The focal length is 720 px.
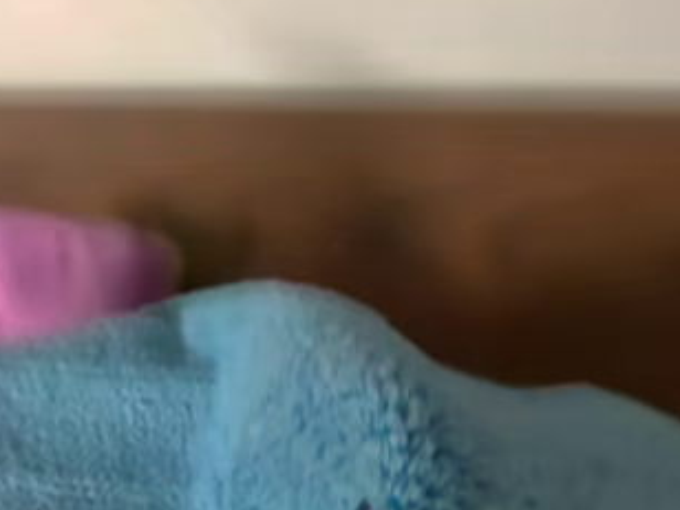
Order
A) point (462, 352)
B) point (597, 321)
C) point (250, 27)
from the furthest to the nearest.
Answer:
point (250, 27), point (462, 352), point (597, 321)

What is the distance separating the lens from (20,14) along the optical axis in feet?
2.151

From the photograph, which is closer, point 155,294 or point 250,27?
point 155,294

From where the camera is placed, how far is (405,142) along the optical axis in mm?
478

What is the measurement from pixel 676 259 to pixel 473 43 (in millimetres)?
186

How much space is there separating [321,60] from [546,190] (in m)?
0.205

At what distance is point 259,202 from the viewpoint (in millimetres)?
519

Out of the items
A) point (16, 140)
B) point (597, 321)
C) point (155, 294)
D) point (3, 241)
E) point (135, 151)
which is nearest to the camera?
point (597, 321)

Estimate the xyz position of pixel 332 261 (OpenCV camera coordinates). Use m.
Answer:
(-0.004, 0.005, 0.460)

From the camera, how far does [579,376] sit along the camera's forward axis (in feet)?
1.130

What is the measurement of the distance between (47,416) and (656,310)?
27.7cm

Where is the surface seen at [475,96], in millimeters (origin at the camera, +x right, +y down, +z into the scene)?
(90, -104, 471)

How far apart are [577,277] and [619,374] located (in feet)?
0.194

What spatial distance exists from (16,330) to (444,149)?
303mm

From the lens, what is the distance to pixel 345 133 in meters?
0.512

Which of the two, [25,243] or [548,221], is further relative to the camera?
[25,243]

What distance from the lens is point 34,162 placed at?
0.697 metres

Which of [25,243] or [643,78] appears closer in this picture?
[643,78]

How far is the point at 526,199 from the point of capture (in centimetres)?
41.0

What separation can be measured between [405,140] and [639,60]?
0.154m

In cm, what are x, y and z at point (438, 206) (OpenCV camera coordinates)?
(6.1, -3.0, 43.9)

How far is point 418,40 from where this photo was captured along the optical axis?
1.522ft

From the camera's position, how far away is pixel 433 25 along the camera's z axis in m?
0.446
